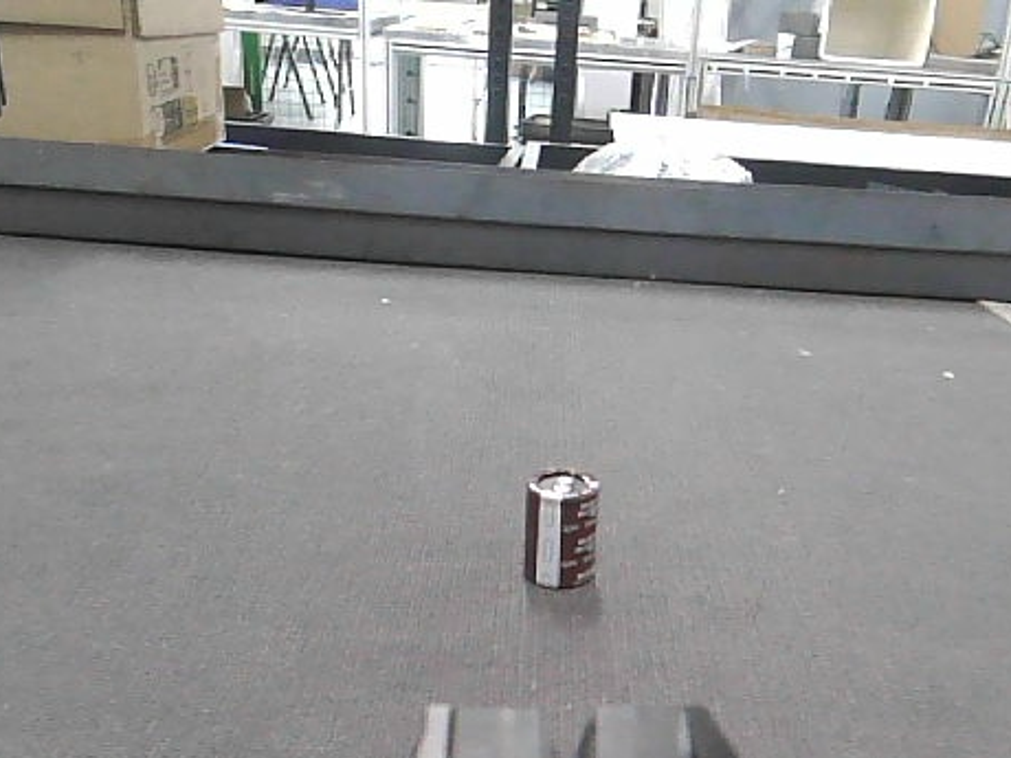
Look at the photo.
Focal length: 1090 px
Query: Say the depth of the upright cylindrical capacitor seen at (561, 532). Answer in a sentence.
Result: In camera coordinates, the upright cylindrical capacitor seen at (561, 532) has a depth of 42.8 cm.
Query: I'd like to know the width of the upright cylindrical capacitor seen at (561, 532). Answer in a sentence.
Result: From the image, the width of the upright cylindrical capacitor seen at (561, 532) is estimated at 2.8 cm.
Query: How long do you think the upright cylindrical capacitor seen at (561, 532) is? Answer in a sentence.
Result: In real life, the upright cylindrical capacitor seen at (561, 532) is about 4.7 cm long.
